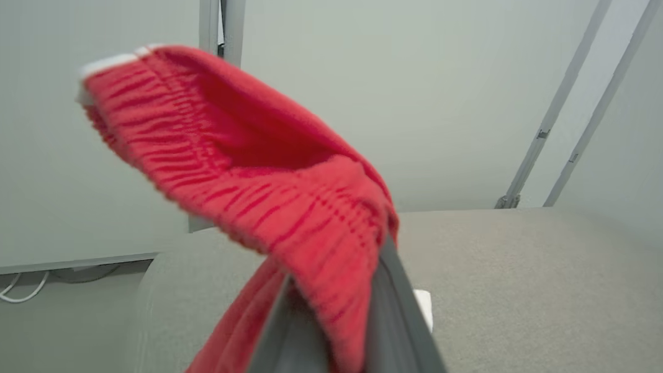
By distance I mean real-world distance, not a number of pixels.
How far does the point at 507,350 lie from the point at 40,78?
32.19 inches

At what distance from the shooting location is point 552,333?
371 mm

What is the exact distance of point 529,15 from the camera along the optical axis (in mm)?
772

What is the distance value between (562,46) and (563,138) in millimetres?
306

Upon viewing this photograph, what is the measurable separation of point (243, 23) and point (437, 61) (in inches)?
18.82

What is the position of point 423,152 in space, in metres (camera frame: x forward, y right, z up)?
(0.913, 0.281, 0.103)

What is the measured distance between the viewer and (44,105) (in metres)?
0.540

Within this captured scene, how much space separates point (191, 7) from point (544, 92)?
3.437 feet

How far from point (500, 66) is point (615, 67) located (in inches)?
14.10

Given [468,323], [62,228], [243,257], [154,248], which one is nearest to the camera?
[468,323]

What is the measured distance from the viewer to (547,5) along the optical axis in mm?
774

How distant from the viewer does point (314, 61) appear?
658 mm

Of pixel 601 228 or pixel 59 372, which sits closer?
pixel 59 372

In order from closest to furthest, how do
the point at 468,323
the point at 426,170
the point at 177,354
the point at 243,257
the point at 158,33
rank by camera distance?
the point at 177,354 → the point at 468,323 → the point at 243,257 → the point at 158,33 → the point at 426,170

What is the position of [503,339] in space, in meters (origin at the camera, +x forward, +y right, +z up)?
(0.353, 0.206, -0.184)

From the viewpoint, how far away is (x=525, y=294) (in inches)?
16.78

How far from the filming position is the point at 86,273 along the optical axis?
768 mm

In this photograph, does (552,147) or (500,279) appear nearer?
(500,279)

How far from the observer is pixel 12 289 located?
2.285ft

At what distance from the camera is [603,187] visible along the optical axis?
86.3cm

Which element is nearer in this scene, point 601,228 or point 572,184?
point 601,228

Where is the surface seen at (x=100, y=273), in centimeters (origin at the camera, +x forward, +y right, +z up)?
(77.8, -57.6, -21.7)

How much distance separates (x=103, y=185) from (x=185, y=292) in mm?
429
